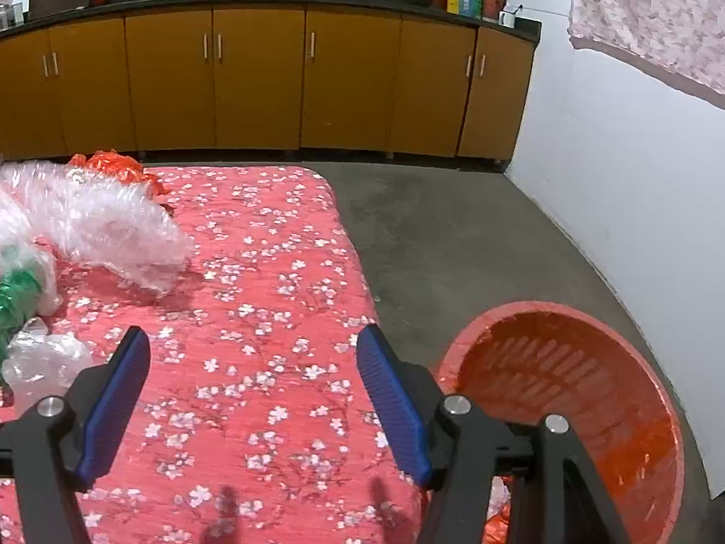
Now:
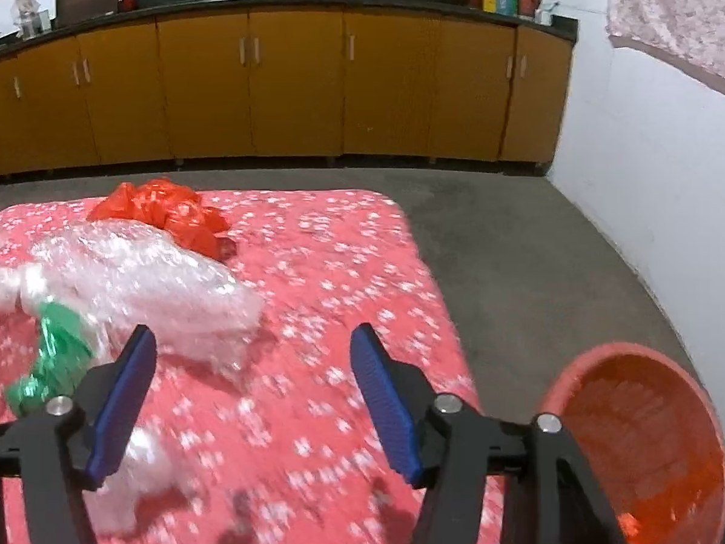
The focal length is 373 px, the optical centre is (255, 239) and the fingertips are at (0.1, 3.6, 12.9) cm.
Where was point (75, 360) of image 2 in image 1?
[28, 289]
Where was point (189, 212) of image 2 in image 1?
[128, 176]
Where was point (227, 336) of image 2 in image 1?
[157, 269]
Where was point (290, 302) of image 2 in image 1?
[214, 253]
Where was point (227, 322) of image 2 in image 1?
[158, 259]
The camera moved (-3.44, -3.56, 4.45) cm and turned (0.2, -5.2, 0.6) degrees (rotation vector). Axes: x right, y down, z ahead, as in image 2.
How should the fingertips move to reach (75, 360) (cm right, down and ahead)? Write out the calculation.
In image 1: (28, 289)
Lens distortion: too large to triangulate
Depth ≈ 20.2 cm
Right of the camera ≈ -11.1 cm
Down from the camera ≈ 7.5 cm
From the fingertips = (right, down, depth) - fingertips = (-11.1, 7.5, 20.2) - (0.1, 3.6, 12.9) = (-11.2, 3.9, 7.3) cm
Is that point where the fingertips would close? no
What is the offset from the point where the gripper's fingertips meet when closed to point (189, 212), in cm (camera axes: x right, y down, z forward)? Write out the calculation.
In image 1: (128, 176)
Lens distortion: too large to triangulate
Depth ≈ 30.4 cm
Right of the camera = (x - centre x) × depth / focal length = (189 - 255) × 30.4 / 373 = -5.4 cm
Down from the camera = (y - centre y) × depth / focal length = (212 - 239) × 30.4 / 373 = -2.2 cm
From the fingertips = (right, down, depth) - fingertips = (-5.4, -2.2, 30.4) - (0.1, 3.6, 12.9) = (-5.5, -5.8, 17.5) cm
Is that point where the fingertips would close? no
